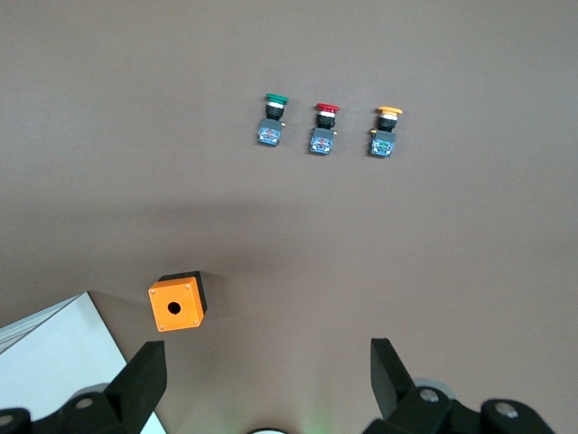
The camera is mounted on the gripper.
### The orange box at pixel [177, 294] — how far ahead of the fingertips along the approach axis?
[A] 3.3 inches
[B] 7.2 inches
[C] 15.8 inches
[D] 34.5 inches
C

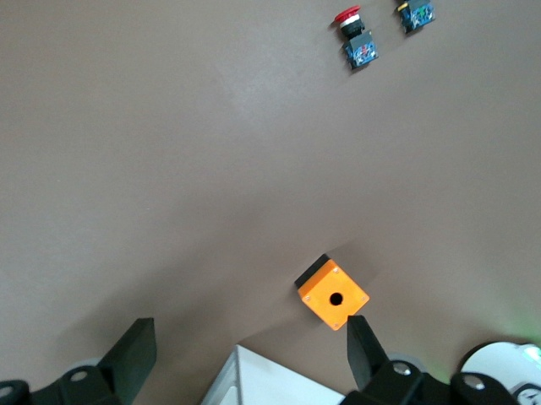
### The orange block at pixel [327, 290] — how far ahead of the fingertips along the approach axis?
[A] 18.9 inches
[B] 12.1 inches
B

